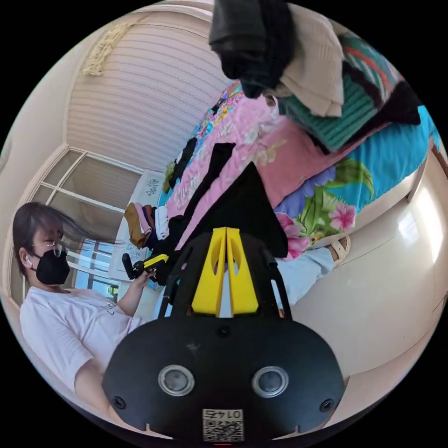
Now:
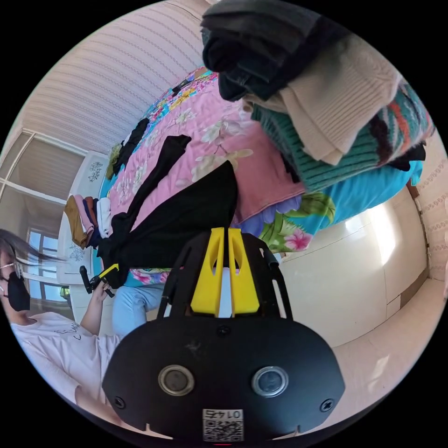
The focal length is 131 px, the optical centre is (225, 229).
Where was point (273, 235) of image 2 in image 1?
[316, 212]
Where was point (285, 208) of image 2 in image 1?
[322, 179]
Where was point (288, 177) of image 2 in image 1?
[318, 150]
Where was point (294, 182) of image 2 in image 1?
[325, 154]
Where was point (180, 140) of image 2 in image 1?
[226, 147]
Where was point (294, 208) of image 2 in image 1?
[330, 178]
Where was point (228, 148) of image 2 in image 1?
[267, 143]
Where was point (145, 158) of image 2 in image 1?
[198, 169]
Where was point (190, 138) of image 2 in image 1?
[234, 144]
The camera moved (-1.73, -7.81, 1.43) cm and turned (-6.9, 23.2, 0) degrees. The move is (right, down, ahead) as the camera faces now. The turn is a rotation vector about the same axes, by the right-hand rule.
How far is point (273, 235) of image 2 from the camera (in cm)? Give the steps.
Match in image 1: (316, 212)
Lens distortion: too large to triangulate
Depth: about 26.1 cm
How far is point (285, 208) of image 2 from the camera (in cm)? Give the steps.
Match in image 1: (322, 179)
Lens distortion: too large to triangulate
Depth: about 21.9 cm
